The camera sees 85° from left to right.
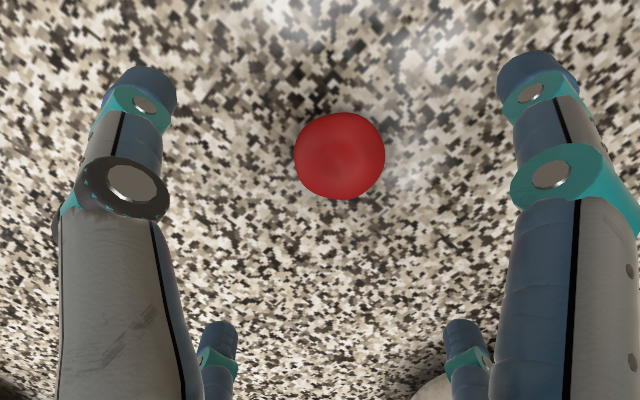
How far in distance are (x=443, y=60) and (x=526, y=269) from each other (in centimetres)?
15.9

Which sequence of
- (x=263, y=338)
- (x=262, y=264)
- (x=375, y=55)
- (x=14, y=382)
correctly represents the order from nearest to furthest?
(x=375, y=55) < (x=262, y=264) < (x=263, y=338) < (x=14, y=382)

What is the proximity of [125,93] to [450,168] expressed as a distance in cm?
18.3

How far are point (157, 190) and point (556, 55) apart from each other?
204 mm

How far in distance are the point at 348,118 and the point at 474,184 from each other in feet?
0.306

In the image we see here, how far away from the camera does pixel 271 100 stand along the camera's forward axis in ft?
0.641

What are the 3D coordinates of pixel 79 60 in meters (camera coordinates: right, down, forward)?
(-0.129, -0.075, 0.187)

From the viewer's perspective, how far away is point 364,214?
0.232 m

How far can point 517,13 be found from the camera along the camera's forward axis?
0.170 metres

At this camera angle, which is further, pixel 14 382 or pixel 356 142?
pixel 14 382

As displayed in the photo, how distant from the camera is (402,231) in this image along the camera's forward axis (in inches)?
9.37

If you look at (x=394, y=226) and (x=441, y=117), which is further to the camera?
(x=394, y=226)

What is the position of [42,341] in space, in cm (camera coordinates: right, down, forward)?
(-24.6, 12.5, 30.9)

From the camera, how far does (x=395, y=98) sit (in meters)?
0.193

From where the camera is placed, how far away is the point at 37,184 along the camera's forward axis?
0.227 m

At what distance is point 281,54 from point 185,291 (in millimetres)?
193

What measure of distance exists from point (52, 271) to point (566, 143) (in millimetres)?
327

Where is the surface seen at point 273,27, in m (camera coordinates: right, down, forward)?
(-0.024, -0.087, 0.177)

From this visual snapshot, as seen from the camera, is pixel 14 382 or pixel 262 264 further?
pixel 14 382

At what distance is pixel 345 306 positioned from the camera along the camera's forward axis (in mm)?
276

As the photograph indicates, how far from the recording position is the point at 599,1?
167 mm

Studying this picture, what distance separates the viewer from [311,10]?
0.172 m

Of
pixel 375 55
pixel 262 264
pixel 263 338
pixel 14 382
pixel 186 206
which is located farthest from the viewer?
pixel 14 382
